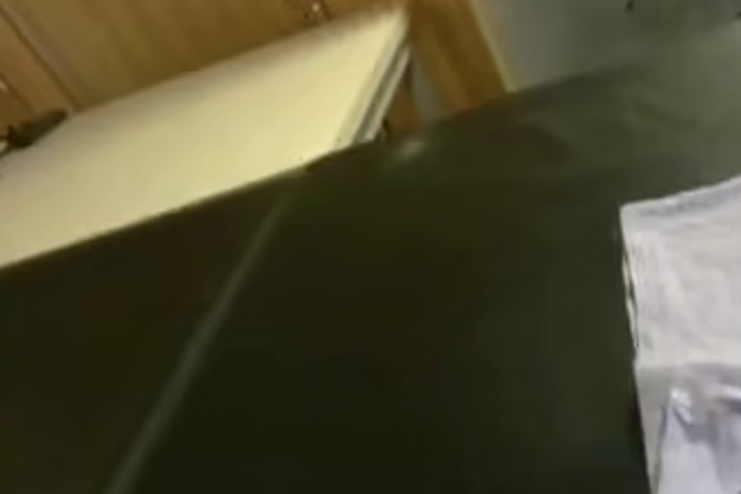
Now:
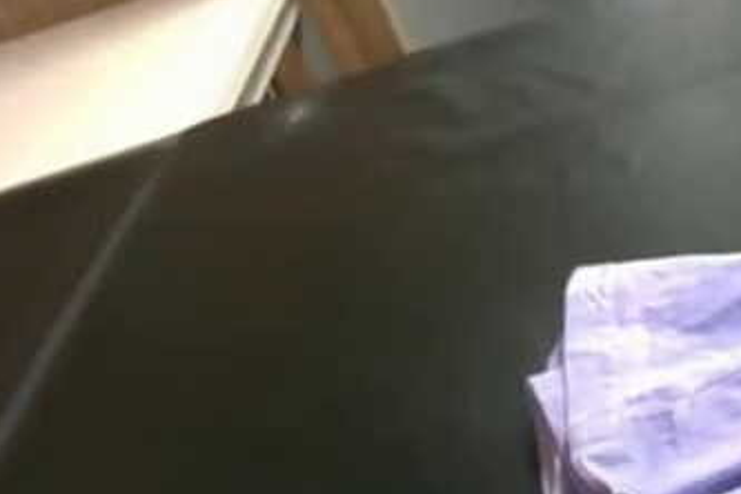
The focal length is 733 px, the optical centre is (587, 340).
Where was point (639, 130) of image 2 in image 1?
[737, 165]
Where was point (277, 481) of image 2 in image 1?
[388, 488]
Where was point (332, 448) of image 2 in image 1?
[439, 459]
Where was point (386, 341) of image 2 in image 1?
[490, 361]
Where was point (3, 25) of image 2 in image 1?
[151, 70]
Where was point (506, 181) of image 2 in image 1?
[606, 213]
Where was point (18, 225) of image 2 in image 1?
[162, 248]
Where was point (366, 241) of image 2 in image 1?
[472, 267]
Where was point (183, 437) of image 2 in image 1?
[303, 443]
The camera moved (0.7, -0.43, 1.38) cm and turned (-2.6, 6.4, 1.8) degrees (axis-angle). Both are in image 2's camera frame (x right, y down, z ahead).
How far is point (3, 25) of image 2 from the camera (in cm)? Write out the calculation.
Match in image 1: (151, 70)
Lens distortion: too large to triangulate
Depth by eye ~ 120.6 cm
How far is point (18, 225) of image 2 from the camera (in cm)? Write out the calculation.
Match in image 1: (162, 248)
Lens distortion: too large to triangulate
Depth by eye ~ 58.1 cm
